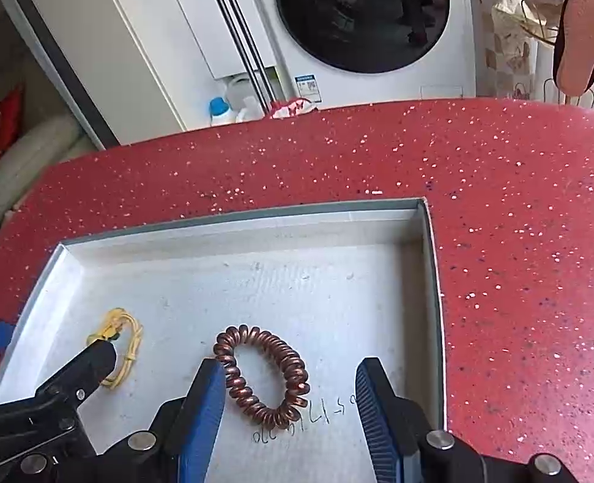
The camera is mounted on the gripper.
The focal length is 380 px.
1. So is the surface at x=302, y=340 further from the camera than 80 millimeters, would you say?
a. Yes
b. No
a
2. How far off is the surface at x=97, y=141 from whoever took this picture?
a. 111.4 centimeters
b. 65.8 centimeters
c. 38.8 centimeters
a
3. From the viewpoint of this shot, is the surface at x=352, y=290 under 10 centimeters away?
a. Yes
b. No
b
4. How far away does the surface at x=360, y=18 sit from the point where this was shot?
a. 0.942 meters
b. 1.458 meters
a
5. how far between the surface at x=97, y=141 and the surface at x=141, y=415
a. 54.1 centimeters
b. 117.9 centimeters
b
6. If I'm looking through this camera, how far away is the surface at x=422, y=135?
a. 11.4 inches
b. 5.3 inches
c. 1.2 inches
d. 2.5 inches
a
